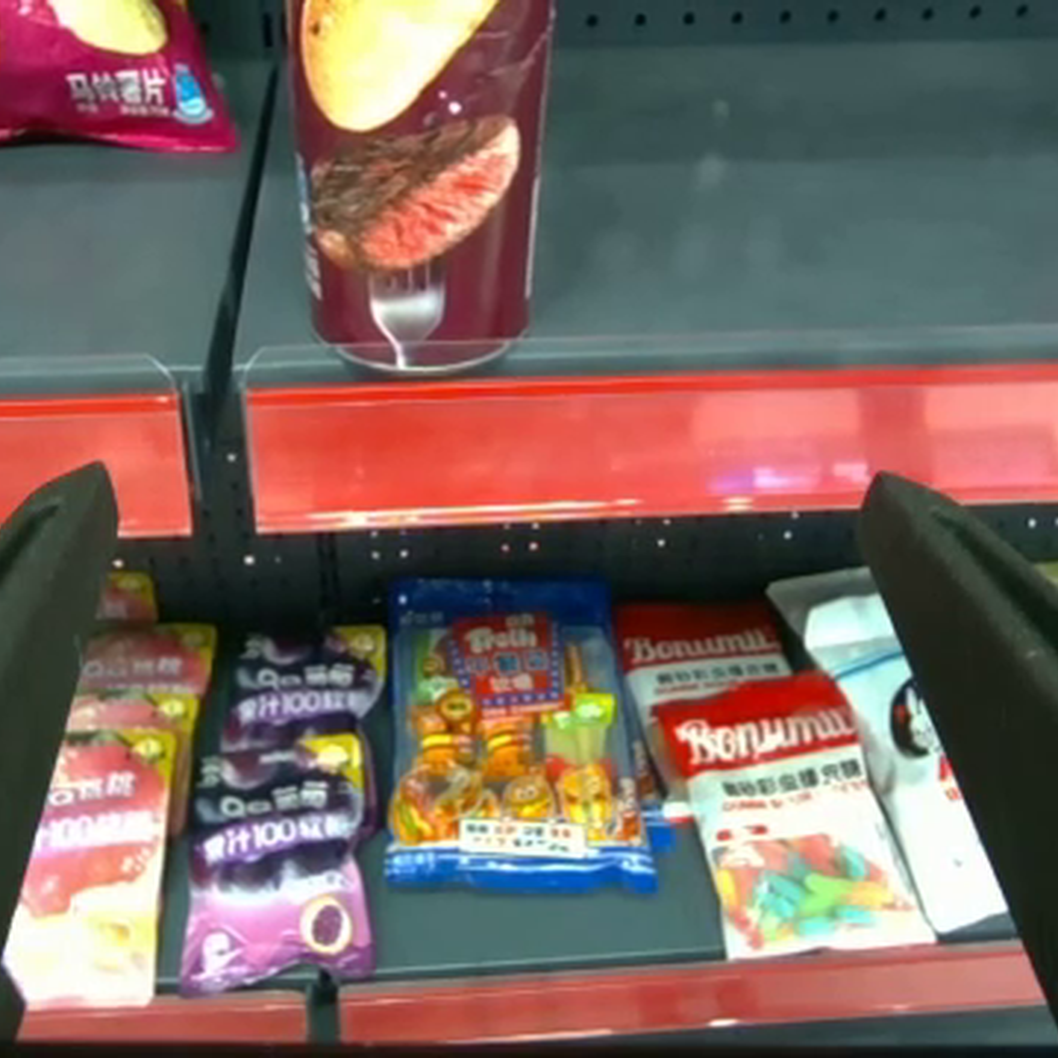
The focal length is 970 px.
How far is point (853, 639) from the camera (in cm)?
65.9
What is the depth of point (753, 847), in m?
0.587
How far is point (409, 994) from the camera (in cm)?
54.1
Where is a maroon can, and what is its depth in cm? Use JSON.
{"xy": [418, 72], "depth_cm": 21.4}
